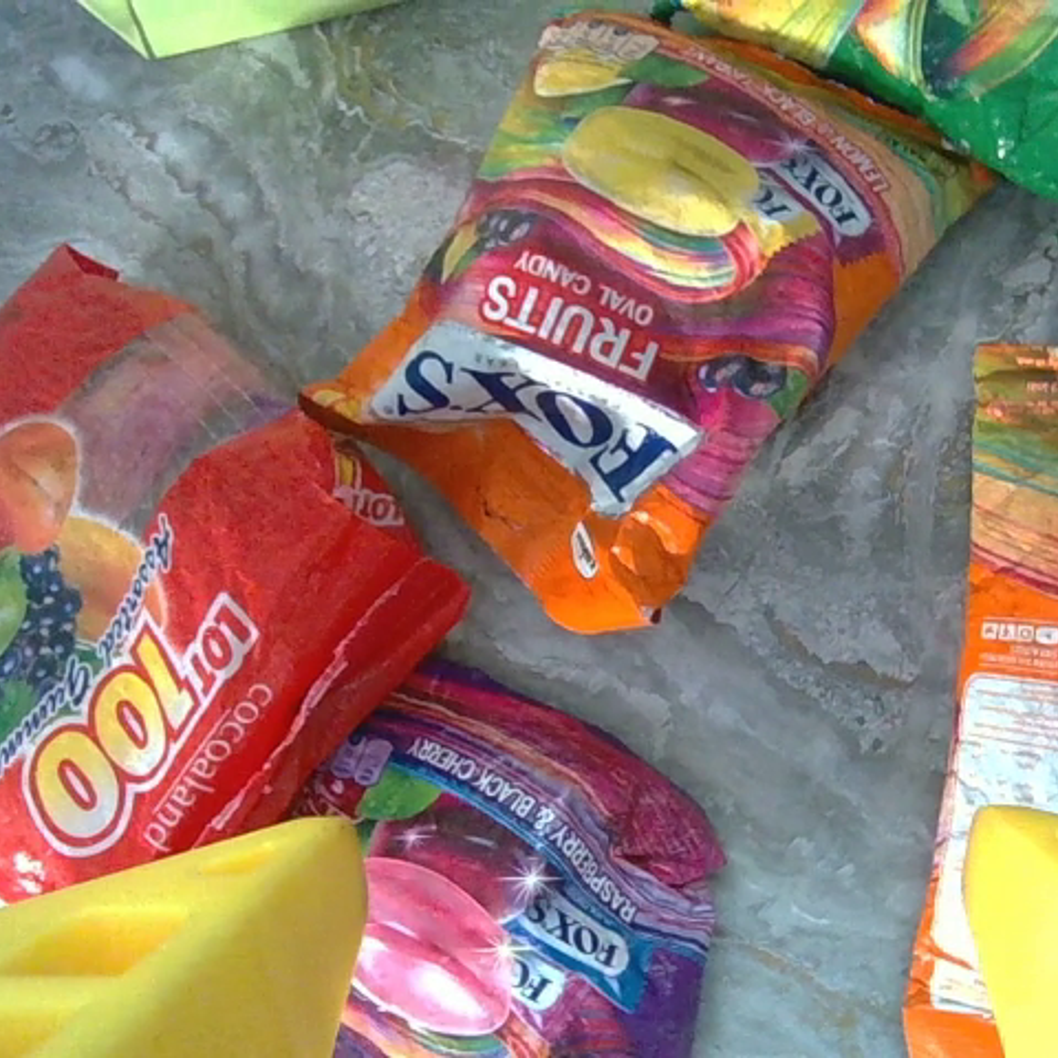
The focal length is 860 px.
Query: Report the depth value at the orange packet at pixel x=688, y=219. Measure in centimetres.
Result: 19.9
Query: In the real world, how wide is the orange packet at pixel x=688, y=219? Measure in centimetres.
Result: 14.4
